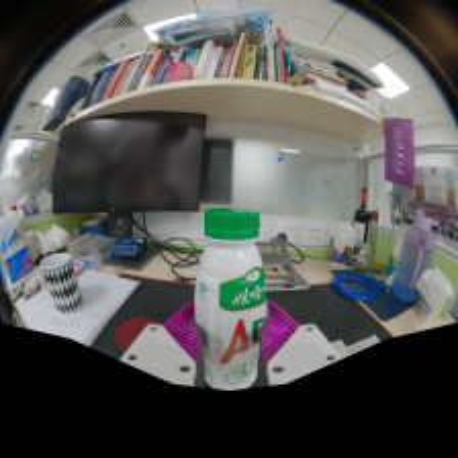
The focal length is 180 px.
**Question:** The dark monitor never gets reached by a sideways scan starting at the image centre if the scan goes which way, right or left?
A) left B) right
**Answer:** B) right

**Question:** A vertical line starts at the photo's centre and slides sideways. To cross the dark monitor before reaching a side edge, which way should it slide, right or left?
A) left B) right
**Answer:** A) left

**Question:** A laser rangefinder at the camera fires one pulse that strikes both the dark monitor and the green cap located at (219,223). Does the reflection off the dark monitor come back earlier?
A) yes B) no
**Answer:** B) no

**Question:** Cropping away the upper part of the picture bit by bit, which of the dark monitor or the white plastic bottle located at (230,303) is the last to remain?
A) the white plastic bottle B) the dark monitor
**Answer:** A) the white plastic bottle

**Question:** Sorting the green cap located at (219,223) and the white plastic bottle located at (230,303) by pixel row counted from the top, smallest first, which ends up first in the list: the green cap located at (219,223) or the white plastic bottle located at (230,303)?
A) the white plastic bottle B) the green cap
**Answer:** B) the green cap

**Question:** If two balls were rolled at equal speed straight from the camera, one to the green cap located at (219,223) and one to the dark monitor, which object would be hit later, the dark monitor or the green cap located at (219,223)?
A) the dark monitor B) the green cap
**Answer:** A) the dark monitor

